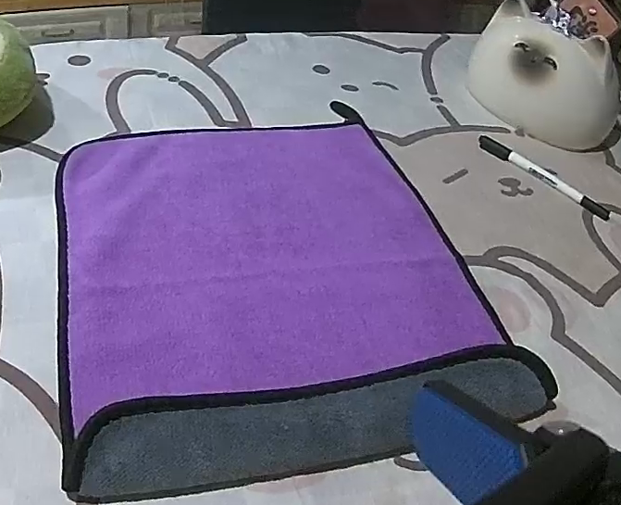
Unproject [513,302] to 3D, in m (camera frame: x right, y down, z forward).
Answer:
(0.155, 0.038, 0.511)

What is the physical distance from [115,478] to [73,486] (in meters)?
0.022

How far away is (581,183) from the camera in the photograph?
657mm

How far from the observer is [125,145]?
57.9cm

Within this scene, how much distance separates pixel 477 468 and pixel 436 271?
407 millimetres

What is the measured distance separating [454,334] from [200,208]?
0.215m

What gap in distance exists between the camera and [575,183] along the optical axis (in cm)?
65.5

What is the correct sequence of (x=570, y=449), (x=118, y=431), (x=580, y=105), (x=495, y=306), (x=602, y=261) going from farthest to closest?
(x=580, y=105)
(x=602, y=261)
(x=495, y=306)
(x=118, y=431)
(x=570, y=449)

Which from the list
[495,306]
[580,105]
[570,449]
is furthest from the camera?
[580,105]

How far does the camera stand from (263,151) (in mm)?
603

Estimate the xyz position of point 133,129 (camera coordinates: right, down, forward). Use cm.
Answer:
(-15.9, -11.2, 60.8)

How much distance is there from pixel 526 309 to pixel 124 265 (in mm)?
299

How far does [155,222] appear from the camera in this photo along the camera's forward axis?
1.669ft

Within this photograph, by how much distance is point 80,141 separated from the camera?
58.3cm

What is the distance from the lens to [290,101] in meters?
0.687

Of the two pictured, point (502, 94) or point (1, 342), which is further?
point (502, 94)

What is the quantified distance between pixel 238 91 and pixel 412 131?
0.180 metres

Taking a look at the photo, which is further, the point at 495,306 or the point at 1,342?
the point at 495,306

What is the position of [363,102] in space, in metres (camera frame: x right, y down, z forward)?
(0.057, -0.154, 0.708)

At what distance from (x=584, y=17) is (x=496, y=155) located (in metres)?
0.198

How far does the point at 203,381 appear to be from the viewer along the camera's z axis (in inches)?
16.04

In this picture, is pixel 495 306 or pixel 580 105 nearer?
pixel 495 306

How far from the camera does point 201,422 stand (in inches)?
14.20
